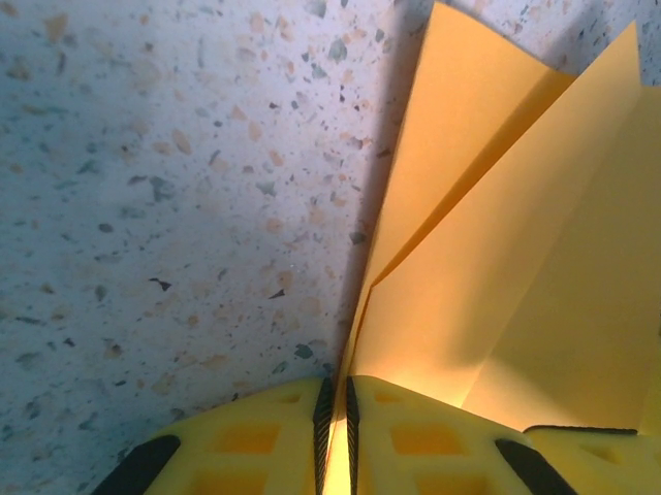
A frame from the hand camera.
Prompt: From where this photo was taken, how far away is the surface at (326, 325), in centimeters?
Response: 8.7

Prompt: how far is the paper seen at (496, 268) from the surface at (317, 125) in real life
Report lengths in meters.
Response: 0.066

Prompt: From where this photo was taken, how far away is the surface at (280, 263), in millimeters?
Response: 75

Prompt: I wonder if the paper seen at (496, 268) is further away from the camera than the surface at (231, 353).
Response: yes

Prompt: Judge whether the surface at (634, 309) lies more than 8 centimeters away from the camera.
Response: yes

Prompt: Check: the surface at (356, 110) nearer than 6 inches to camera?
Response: yes

